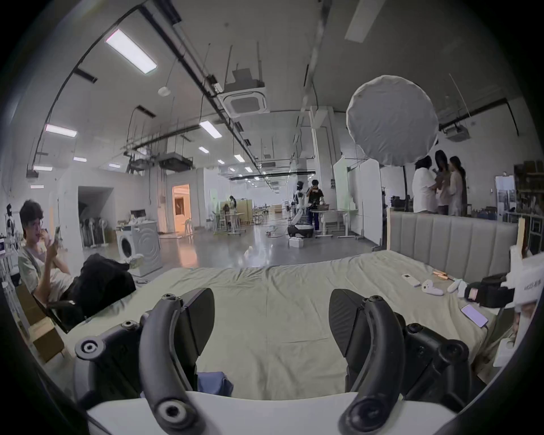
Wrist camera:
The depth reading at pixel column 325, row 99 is 5.02 m.
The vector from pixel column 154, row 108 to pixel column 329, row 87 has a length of 6.69 m.
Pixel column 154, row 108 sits 4.23 m from the camera.
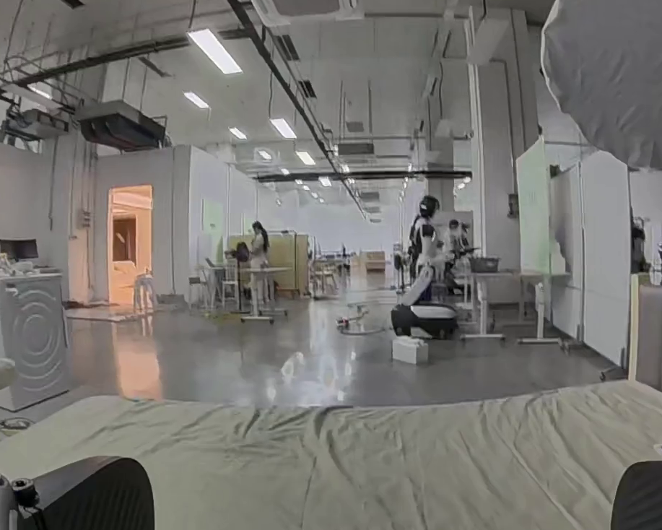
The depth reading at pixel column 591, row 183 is 3.05 m.
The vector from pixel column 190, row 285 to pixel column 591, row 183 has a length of 6.41 m.
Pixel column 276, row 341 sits 4.68 m from the camera.
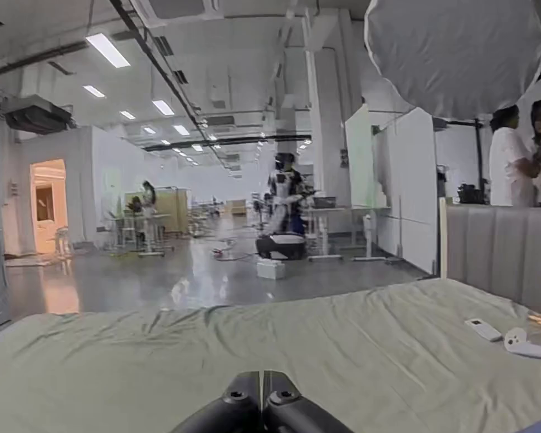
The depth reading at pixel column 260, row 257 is 4.71 m.
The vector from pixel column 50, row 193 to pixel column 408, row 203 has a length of 7.58 m.
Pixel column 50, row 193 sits 6.50 m from the camera.
